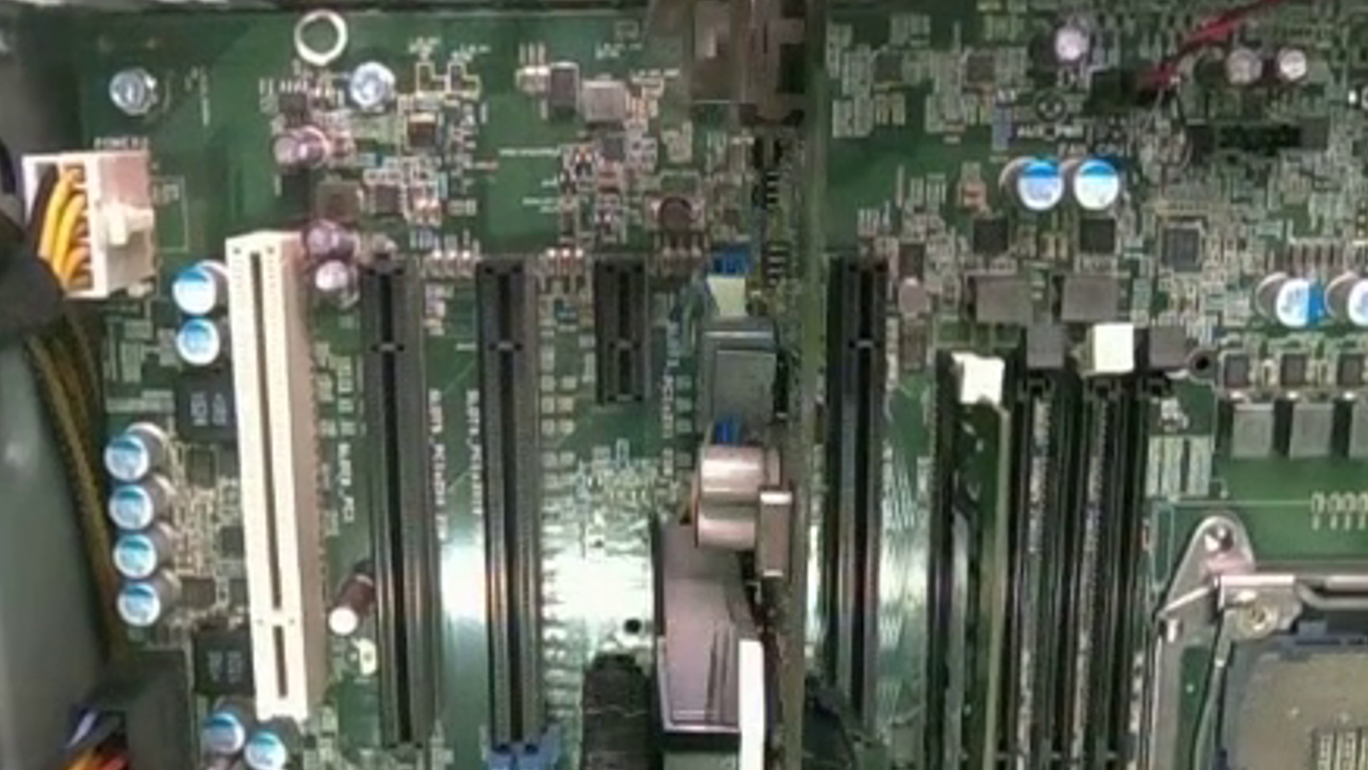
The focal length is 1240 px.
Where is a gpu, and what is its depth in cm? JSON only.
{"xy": [712, 662], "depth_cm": 13.8}
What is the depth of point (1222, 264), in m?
0.217
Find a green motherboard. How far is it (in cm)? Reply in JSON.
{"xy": [972, 161], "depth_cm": 21.4}
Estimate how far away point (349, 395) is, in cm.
22.2
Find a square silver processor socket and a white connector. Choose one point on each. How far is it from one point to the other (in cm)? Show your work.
Square silver processor socket: at (1360, 743), depth ≈ 22.9 cm
White connector: at (295, 477), depth ≈ 21.3 cm
Gap across the image ≈ 20.2 cm
Depth gap = 22.9 - 21.3 = 1.6 cm
Straight-line distance = √(gap across the image² + depth gap²) = √(20.2² + 1.6²) = 20.3 cm
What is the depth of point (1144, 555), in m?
0.225
